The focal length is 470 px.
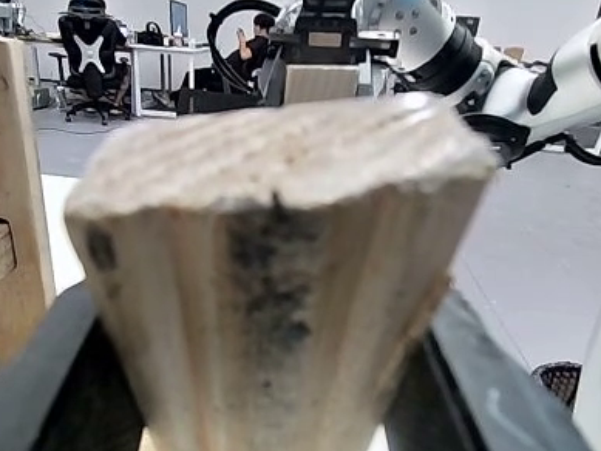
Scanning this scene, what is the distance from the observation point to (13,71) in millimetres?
165

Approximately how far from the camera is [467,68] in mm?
418

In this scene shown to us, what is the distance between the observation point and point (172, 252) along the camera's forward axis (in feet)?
0.18

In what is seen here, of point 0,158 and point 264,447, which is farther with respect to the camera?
point 0,158

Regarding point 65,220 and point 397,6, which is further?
point 397,6

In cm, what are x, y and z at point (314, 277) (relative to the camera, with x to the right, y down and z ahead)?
(0.2, 0.6, 5.7)

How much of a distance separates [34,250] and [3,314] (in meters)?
0.04

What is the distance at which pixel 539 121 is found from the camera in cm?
41.3

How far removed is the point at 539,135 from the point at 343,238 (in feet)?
1.38

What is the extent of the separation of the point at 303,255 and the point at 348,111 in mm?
23

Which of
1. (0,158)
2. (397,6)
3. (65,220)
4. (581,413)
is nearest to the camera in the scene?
(65,220)

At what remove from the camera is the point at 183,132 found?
64 millimetres

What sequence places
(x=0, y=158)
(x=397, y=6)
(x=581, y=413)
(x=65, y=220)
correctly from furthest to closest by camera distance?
(x=397, y=6)
(x=581, y=413)
(x=0, y=158)
(x=65, y=220)

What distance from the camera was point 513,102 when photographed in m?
0.42

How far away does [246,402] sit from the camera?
67 mm

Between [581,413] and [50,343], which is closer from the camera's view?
[50,343]

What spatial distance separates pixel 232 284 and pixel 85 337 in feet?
0.07

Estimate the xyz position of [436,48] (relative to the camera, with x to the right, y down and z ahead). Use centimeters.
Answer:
(11.0, -14.4, 39.7)

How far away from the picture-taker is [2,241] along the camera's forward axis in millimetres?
185

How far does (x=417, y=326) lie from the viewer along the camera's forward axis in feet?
0.21

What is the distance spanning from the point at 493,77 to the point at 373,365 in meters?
0.43

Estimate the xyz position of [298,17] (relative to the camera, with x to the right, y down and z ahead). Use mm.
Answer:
(-1, -123, 278)

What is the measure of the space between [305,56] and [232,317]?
0.789ft
